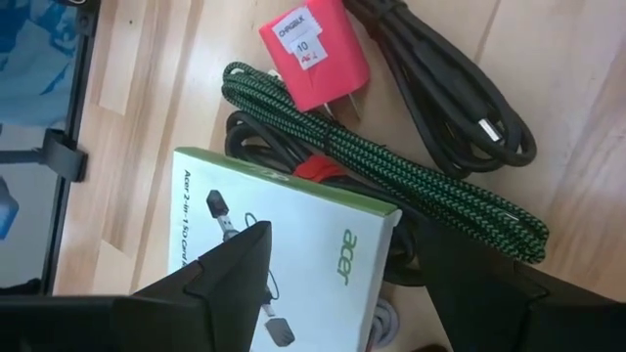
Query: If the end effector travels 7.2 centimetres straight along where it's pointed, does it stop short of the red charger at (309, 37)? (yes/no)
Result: No.
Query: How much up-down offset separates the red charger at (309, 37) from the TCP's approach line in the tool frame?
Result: 6.4 centimetres up.
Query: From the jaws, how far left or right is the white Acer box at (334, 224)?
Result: 0.3 centimetres to the left.
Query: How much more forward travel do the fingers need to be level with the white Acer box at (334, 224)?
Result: 0.5 centimetres.
